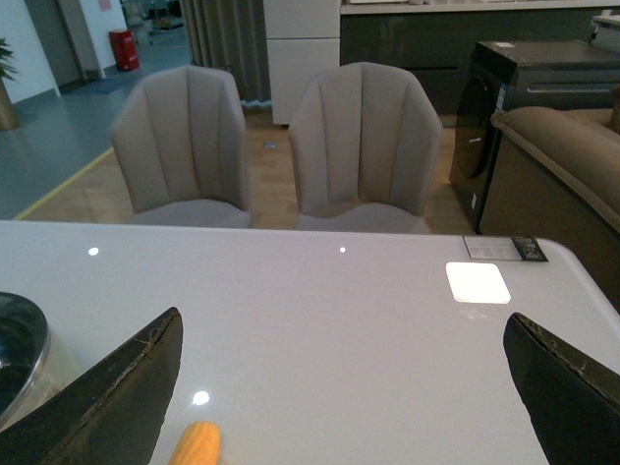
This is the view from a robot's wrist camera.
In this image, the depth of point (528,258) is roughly 70.9 cm.
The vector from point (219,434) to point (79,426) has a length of 38.7 cm.
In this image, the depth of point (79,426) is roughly 6.2 cm.
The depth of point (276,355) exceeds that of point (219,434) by 13.1 cm.
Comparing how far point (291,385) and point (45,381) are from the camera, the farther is point (291,385).
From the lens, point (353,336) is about 56.0 cm away.
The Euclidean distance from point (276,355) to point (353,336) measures 11.3 cm.
